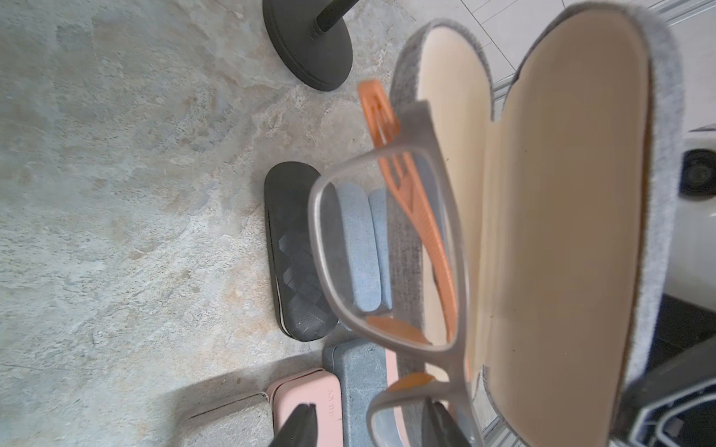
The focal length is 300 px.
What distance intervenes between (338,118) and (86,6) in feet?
0.726

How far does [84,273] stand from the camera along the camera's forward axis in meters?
0.198

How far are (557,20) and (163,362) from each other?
0.931 feet

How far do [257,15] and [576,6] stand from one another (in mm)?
307

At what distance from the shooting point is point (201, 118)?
0.262 m

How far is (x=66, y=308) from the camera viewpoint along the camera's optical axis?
18.9 centimetres

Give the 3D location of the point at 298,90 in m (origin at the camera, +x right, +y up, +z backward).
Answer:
(-0.063, 0.133, -0.337)

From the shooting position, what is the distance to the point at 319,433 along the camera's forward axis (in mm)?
252

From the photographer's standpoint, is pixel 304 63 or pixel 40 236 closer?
pixel 40 236

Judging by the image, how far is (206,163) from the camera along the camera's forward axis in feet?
0.851

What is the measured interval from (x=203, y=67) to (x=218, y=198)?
0.106 meters

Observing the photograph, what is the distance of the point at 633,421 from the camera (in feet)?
0.284

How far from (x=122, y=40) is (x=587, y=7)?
0.286 m

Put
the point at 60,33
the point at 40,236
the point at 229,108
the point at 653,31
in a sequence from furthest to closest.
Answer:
the point at 229,108
the point at 60,33
the point at 40,236
the point at 653,31

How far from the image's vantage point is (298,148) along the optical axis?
325mm

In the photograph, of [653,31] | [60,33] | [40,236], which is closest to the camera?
[653,31]

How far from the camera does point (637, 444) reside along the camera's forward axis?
9.0cm

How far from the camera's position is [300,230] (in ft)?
0.982

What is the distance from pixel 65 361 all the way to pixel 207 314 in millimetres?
81

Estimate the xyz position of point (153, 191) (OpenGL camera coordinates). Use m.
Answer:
(-0.150, 0.021, -0.230)

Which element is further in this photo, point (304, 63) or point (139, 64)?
point (304, 63)

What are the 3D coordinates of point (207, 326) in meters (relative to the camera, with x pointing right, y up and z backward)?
(-0.119, -0.078, -0.239)

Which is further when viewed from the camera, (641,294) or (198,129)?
(198,129)
